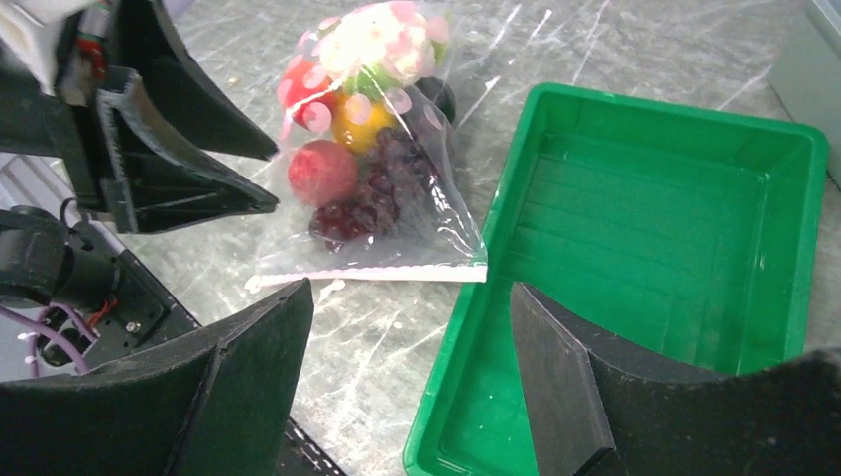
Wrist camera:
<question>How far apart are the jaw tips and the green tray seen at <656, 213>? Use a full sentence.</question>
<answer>The gap from the gripper tips to the green tray seen at <656, 213> is around 350 millimetres.</answer>
